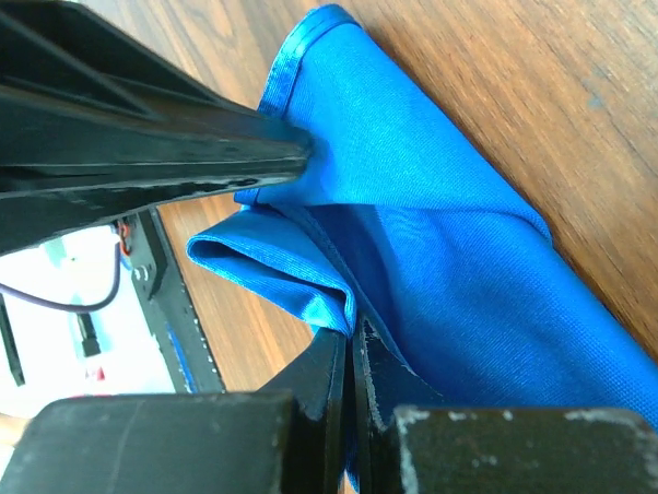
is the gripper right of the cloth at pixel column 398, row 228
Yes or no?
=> No.
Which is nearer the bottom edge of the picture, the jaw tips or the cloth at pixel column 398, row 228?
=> The jaw tips.
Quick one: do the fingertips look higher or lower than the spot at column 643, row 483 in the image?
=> Higher.
